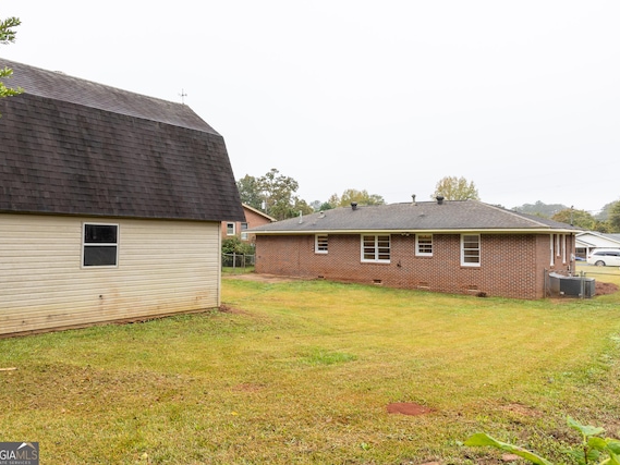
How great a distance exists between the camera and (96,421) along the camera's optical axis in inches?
155

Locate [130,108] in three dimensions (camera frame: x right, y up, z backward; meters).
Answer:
(-5.06, 3.50, -10.89)

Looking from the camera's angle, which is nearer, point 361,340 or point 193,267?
point 361,340

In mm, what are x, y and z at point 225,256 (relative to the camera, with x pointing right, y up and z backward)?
(-6114, -1728, -27719)

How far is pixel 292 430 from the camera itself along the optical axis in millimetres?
3731

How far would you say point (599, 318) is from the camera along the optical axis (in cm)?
1070

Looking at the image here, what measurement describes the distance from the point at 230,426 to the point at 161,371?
229cm

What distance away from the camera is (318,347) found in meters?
7.25

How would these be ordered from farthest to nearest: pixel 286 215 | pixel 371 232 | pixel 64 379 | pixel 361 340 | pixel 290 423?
pixel 286 215, pixel 371 232, pixel 361 340, pixel 64 379, pixel 290 423

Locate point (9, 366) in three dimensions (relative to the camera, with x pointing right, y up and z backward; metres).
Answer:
(-4.44, -1.98, -5.76)

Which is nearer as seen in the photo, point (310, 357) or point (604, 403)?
point (604, 403)

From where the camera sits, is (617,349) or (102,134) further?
(102,134)

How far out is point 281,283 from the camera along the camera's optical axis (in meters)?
18.9

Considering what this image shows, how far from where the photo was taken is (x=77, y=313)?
8488mm

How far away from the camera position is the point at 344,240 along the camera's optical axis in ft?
66.2

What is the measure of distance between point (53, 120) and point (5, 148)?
1.35 metres

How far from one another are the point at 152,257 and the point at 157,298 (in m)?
1.06

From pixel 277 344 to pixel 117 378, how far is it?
117 inches

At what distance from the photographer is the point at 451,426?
3.80m

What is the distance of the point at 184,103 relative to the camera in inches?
530

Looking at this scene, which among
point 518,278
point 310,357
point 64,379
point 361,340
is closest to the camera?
point 64,379

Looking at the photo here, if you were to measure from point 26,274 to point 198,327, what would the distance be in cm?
358

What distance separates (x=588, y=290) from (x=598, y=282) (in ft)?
20.3
